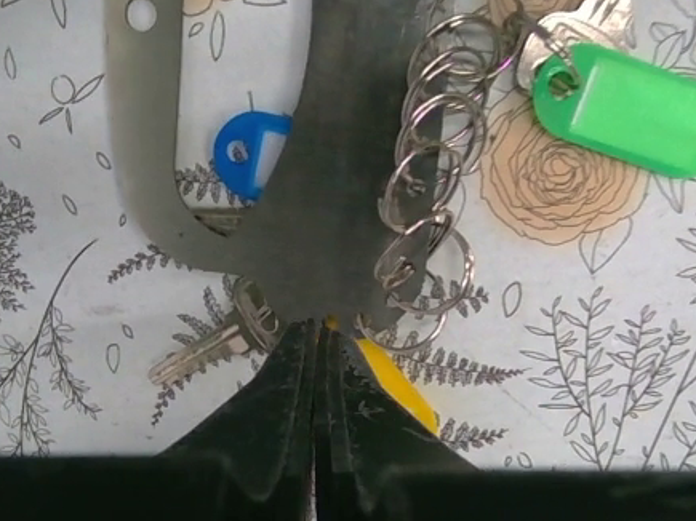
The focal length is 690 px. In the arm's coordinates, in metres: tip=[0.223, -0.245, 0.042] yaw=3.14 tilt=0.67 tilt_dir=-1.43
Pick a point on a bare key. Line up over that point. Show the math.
Bare key: pixel (248, 330)
Where the gripper would land: (340, 307)
Gap right in the picture ~ -0.024 m
Gap up in the picture ~ -0.007 m
Picture right, in the arm's axes = (cos(yaw), sin(yaw)) = (cos(3.14), sin(3.14)) = (-1.000, 0.002)
Picture up, in the arm's axes = (-sin(yaw), cos(yaw)) = (-0.002, -1.000)
Move = gap right * picture right + gap up * picture up = -0.024 * (-1.000, 0.002) + (-0.007) * (-0.002, -1.000) = (0.024, 0.007) m
Target = tip + move = (0.223, -0.245) + (0.024, 0.007) = (0.247, -0.238) m
Distance to move = sqrt(0.024**2 + 0.007**2) = 0.025 m
Lined up already (within 0.02 m)? 0.025 >= 0.02, so no
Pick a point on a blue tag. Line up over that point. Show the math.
Blue tag: pixel (253, 135)
Where the gripper would land: (340, 307)
Gap right in the picture ~ -0.021 m
Gap up in the picture ~ 0.045 m
Picture right, in the arm's axes = (cos(yaw), sin(yaw)) = (cos(3.14), sin(3.14)) = (-1.000, 0.002)
Picture up, in the arm's axes = (-sin(yaw), cos(yaw)) = (-0.002, -1.000)
Move = gap right * picture right + gap up * picture up = -0.021 * (-1.000, 0.002) + 0.045 * (-0.002, -1.000) = (0.021, -0.045) m
Target = tip + move = (0.223, -0.245) + (0.021, -0.045) = (0.244, -0.290) m
Distance to move = sqrt(0.021**2 + (-0.045)**2) = 0.050 m
Lined up already (within 0.02 m)? 0.050 >= 0.02, so no
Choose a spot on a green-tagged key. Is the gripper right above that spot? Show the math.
Green-tagged key: pixel (626, 109)
Where the gripper would land: (340, 307)
Gap right in the picture ~ 0.067 m
Gap up in the picture ~ 0.051 m
Picture right, in the arm's axes = (cos(yaw), sin(yaw)) = (cos(3.14), sin(3.14)) = (-1.000, 0.002)
Picture up, in the arm's axes = (-sin(yaw), cos(yaw)) = (-0.002, -1.000)
Move = gap right * picture right + gap up * picture up = 0.067 * (-1.000, 0.002) + 0.051 * (-0.002, -1.000) = (-0.067, -0.051) m
Target = tip + move = (0.223, -0.245) + (-0.067, -0.051) = (0.156, -0.296) m
Distance to move = sqrt((-0.067)**2 + (-0.051)**2) = 0.084 m
Lined up (within 0.02 m)? 0.084 >= 0.02, so no
